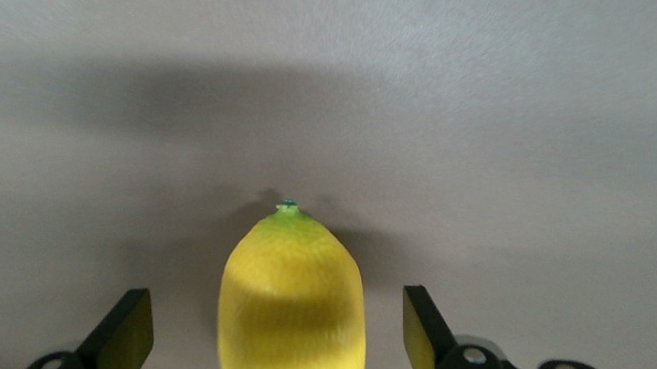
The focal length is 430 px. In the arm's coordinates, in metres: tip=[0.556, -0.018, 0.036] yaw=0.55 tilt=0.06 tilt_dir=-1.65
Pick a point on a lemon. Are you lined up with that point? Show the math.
Lemon: pixel (289, 303)
Where the gripper would land: (278, 292)
Gap right in the image: about 0.006 m
Gap up in the image: about 0.008 m, after correcting for the viewing angle (in raw pixels, the point is below the landing spot)
Image right, in the arm's axes = (cos(yaw), sin(yaw)) = (cos(0.55), sin(0.55)) = (0.853, 0.523)
Image up, in the arm's axes = (-sin(yaw), cos(yaw)) = (-0.523, 0.853)
Move = gap right * image right + gap up * image up = 0.006 * (0.853, 0.523) + 0.008 * (-0.523, 0.853) = (0.001, 0.010) m
Goal = tip + move = (0.556, -0.018) + (0.001, 0.010) = (0.557, -0.008) m
Distance to move = sqrt(0.001^2 + 0.010^2) = 0.010 m
Lined up (within 0.02 m)? 0.010 < 0.02, so yes
